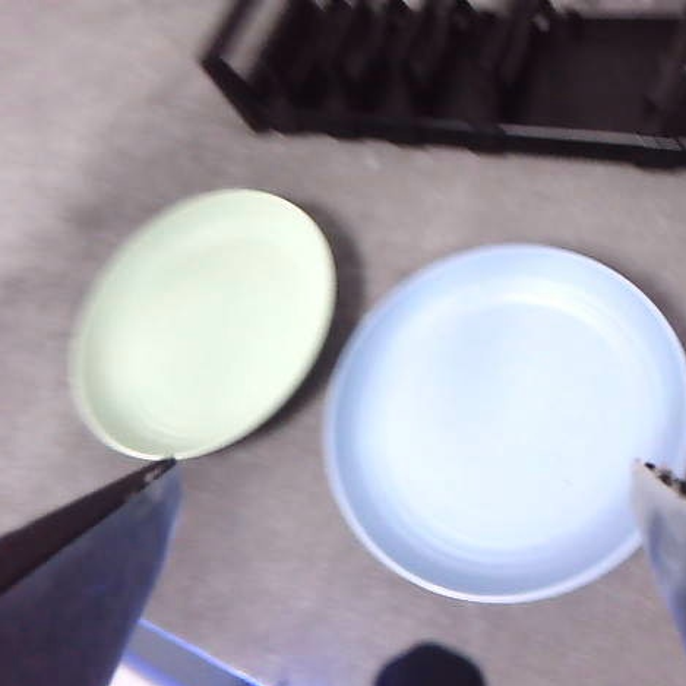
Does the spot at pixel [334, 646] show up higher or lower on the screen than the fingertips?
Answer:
In the picture, the spot at pixel [334, 646] appears lower than the fingertips.
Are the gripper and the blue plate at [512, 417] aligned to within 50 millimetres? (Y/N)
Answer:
N.
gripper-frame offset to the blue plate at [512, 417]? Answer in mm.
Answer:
The TCP reaches the blue plate at [512, 417] after a tool-frame translation of 53 millimetres right, 101 millimetres down and 222 millimetres forward.
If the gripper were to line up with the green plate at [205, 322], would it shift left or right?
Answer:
Going by the photo, left.
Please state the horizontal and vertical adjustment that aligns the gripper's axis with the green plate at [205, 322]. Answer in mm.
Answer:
It's 155 millimetres left and 83 millimetres down in the gripper's frame.
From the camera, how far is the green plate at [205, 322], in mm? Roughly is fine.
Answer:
The depth is 477 millimetres.
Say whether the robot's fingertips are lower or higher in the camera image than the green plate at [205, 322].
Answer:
The robot's fingertips are lower in the camera image.
